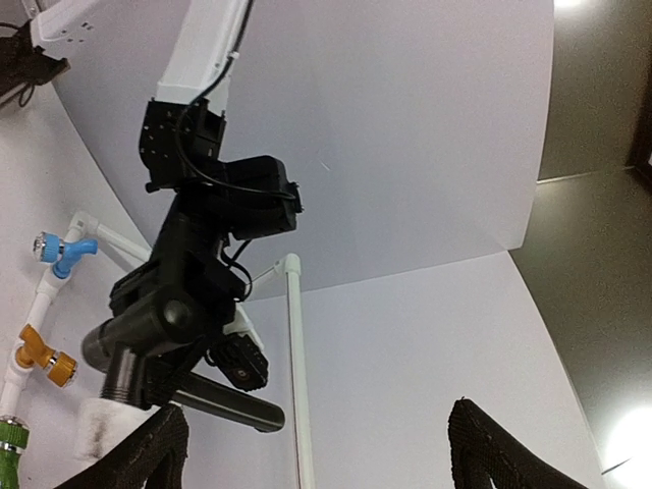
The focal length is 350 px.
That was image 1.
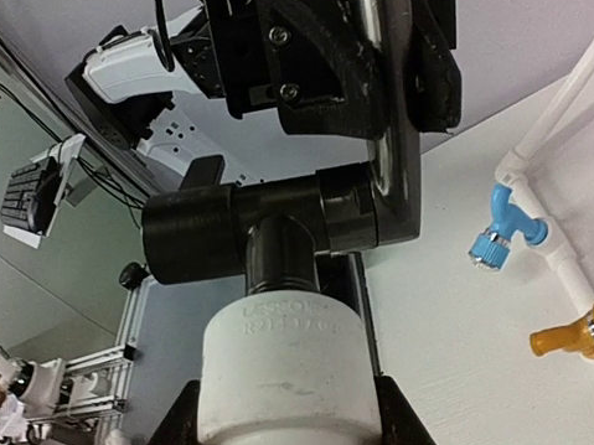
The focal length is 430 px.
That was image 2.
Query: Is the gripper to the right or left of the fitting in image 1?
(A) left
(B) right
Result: B
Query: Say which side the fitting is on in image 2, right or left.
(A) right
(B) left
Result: A
